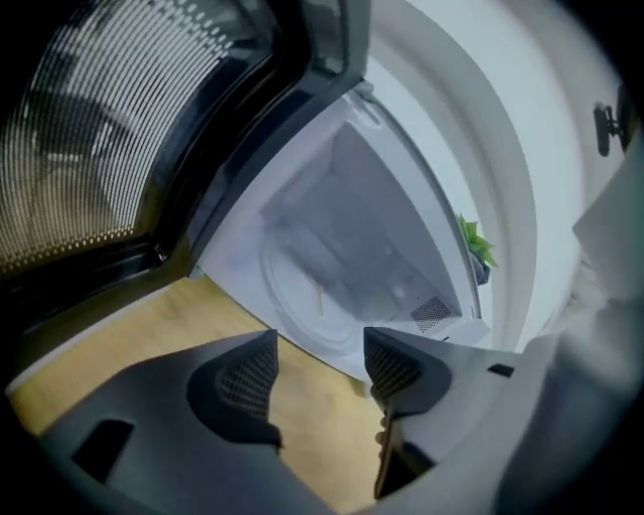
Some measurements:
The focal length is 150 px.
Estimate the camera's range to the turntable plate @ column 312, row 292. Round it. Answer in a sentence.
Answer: From where the picture was taken, the turntable plate @ column 312, row 292 is about 26 centimeters away.
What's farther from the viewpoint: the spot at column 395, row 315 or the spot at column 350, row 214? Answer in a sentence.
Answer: Measured from the camera, the farther of the spot at column 395, row 315 and the spot at column 350, row 214 is the spot at column 350, row 214.
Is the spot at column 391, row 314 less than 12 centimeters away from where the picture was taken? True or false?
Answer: false
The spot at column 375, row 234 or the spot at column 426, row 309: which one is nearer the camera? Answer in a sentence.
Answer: In this photo, of the spot at column 375, row 234 and the spot at column 426, row 309, the one closer to the camera is the spot at column 426, row 309.
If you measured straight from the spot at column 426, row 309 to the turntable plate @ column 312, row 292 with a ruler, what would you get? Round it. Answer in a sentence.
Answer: The real-world distance between the spot at column 426, row 309 and the turntable plate @ column 312, row 292 is approximately 20 centimeters.
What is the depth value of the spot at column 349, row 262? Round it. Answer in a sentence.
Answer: Measured from the camera, the spot at column 349, row 262 is 42 centimeters away.
